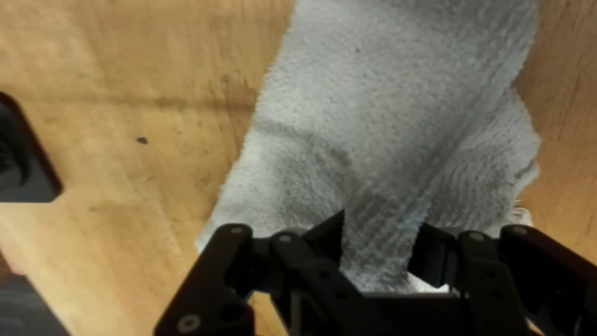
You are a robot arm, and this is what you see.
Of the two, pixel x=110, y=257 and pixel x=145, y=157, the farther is pixel x=110, y=257.
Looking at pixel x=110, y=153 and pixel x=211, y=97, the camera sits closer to pixel x=211, y=97.
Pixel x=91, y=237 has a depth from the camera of 270 mm.
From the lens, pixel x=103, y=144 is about 219 mm away.
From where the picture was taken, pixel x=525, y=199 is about 204 mm away.
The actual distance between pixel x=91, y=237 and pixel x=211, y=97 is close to 167 mm.
